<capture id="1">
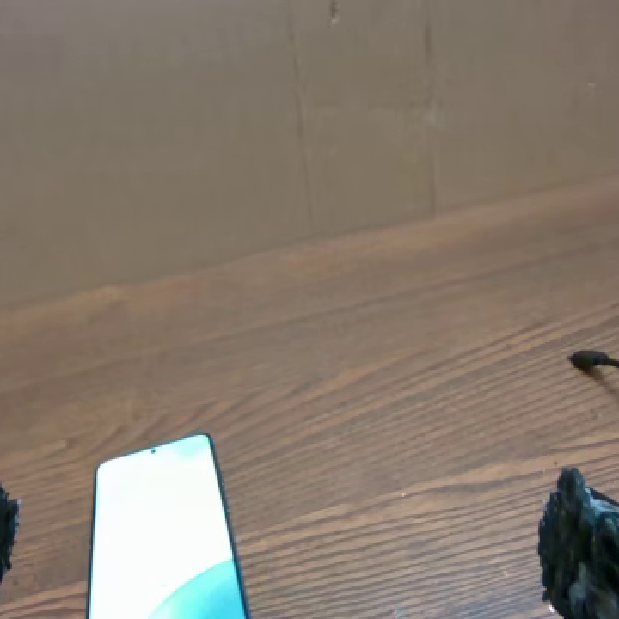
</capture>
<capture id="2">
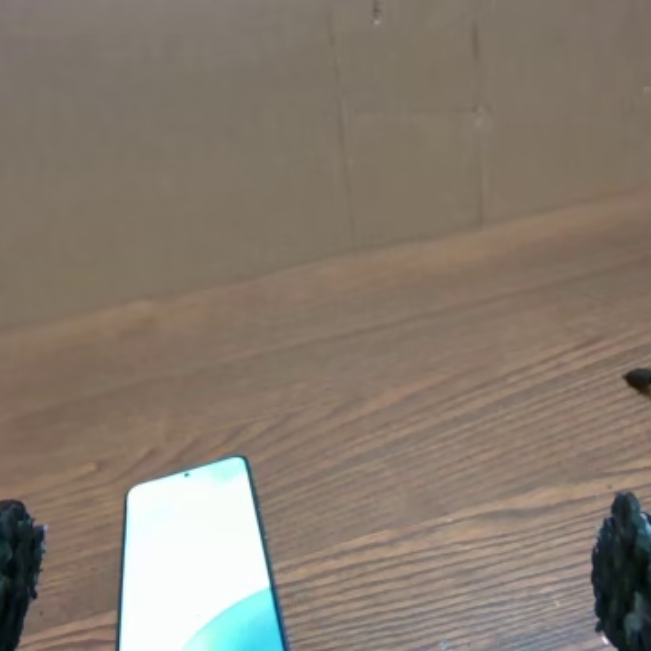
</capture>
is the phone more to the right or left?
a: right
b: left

b

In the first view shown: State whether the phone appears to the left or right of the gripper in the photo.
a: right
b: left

b

